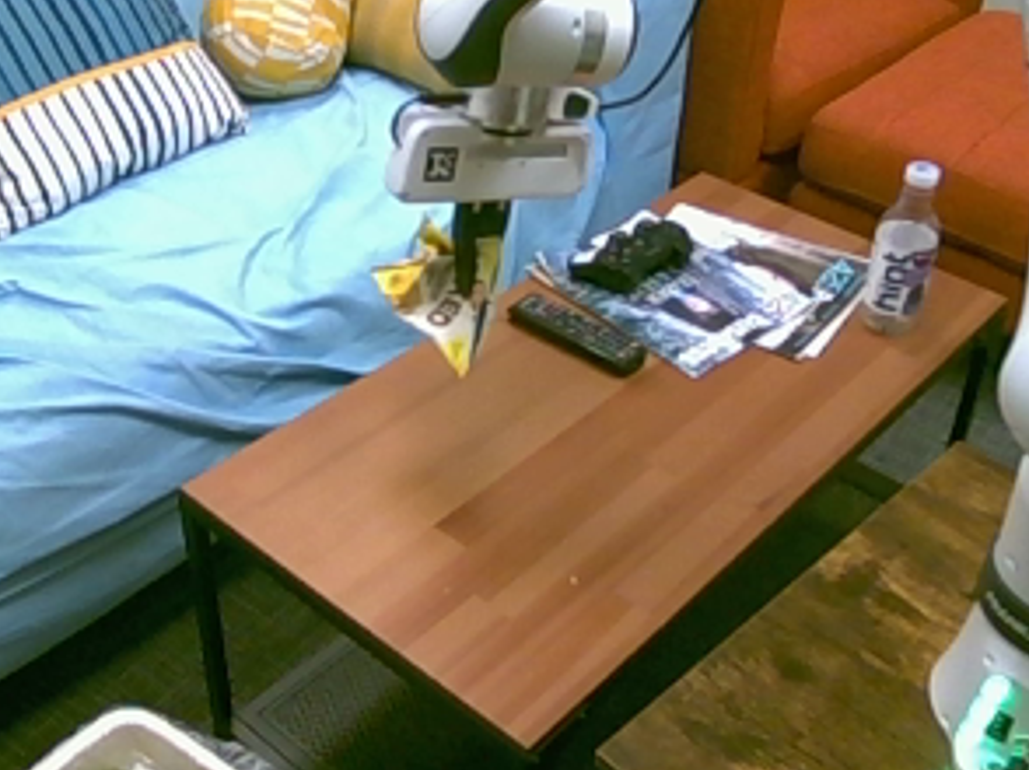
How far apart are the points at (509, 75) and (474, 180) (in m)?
0.17
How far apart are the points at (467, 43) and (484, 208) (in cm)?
24.2
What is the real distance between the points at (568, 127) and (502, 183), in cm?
7.7
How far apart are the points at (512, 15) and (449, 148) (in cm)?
20.8
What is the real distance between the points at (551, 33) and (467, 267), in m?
0.28
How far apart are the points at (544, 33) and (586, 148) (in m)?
0.23
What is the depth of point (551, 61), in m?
1.07
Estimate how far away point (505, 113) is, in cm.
118.2
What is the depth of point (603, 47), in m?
1.08
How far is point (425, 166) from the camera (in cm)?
118.9
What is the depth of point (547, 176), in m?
1.26
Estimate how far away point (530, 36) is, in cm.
104.5
